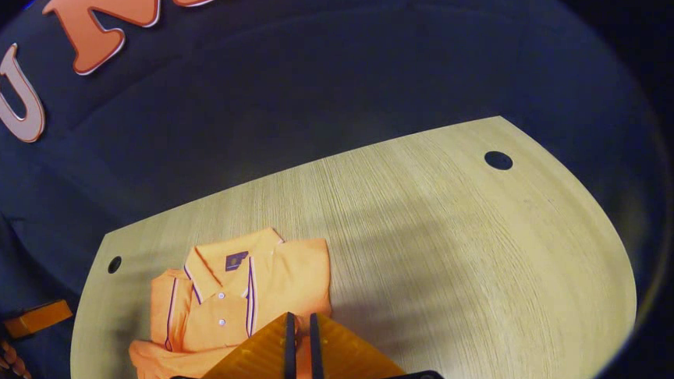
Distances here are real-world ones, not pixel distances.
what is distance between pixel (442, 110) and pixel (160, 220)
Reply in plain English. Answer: I get 25.1 in.
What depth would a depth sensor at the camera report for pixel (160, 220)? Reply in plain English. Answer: About 17.6 in.
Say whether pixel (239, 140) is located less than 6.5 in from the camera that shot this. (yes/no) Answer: No
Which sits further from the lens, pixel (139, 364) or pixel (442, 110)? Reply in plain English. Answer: The farther one is pixel (442, 110).
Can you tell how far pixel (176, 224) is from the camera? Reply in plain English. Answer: 16.7 in, roughly.
